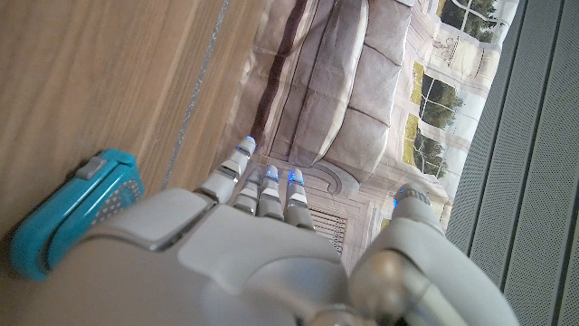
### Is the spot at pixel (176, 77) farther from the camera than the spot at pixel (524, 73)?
No.

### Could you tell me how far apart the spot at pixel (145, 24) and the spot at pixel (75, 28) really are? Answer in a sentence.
The distance separating the spot at pixel (145, 24) and the spot at pixel (75, 28) is roughly 0.062m.

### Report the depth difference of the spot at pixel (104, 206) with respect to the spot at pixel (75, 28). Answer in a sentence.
From the viewpoint, the spot at pixel (104, 206) is farther than the spot at pixel (75, 28) by approximately 0.025m.

